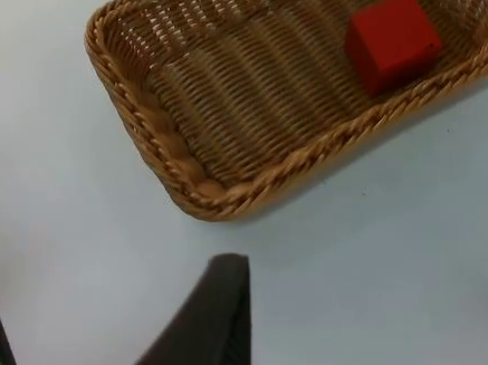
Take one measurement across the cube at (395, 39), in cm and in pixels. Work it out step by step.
Real span ≈ 6.9 cm
Edge pixels: (350, 64), (430, 21)
Apparent span = √((430 - 350)² + (64 - 21)²) = 91 px
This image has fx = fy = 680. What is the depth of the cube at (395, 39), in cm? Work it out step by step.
Distance = focal length × real span / apparent span = 680 × 6.9 / 91 = 51.6 cm
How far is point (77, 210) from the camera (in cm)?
49.3
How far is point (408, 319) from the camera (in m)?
0.45
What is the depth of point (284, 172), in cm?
43.9
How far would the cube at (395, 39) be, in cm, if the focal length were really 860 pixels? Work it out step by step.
Distance = focal length × real span / apparent span = 860 × 6.9 / 91 = 65.2 cm
